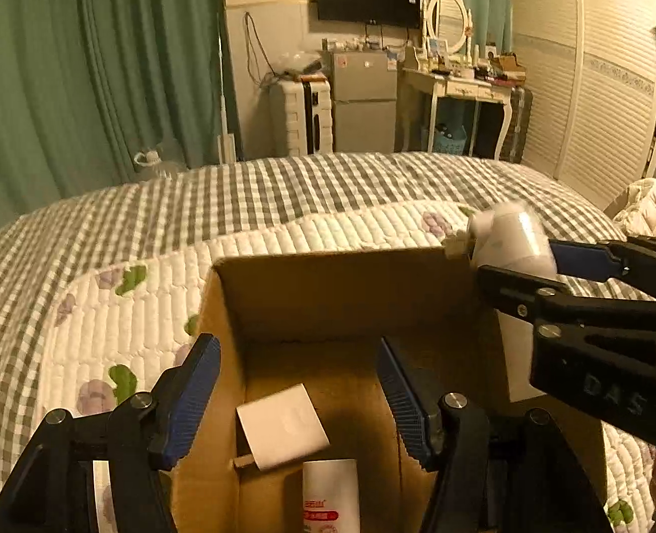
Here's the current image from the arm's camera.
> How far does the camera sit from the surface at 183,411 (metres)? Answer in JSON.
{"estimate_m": 0.072}
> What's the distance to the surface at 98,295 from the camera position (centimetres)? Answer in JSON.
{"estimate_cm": 25.9}
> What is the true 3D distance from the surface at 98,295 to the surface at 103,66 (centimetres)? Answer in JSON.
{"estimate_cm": 200.4}
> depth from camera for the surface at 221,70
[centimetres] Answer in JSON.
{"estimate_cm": 158.3}
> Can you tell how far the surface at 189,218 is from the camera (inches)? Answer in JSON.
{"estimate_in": 13.9}
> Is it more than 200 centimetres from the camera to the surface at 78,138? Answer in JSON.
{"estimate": false}
